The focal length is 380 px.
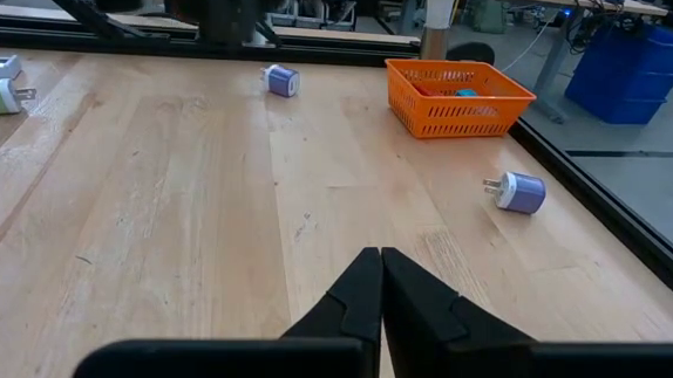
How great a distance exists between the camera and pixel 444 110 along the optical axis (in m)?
0.415

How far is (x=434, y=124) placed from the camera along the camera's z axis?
1.401 ft

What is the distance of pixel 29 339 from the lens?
0.205 meters

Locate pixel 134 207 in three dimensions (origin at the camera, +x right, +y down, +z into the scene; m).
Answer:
(-0.158, 0.015, 0.297)

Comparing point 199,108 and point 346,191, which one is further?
point 199,108

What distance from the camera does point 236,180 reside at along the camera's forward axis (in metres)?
0.340

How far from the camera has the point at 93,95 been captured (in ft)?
1.415

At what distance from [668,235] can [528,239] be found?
1.930 meters

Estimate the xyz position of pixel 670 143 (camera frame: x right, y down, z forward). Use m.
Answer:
(2.242, -0.307, 2.495)

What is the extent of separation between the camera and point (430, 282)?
7.9 cm

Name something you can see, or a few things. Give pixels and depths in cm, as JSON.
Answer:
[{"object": "purple roll", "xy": [516, 192], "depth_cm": 33.5}]

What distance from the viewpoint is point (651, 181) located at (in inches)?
81.00

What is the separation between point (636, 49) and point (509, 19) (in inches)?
77.21

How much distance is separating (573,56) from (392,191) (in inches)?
141.85

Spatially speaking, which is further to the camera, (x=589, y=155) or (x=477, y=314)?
(x=589, y=155)

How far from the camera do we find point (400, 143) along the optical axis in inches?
16.82

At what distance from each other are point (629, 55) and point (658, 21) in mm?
302

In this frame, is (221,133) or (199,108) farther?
(199,108)
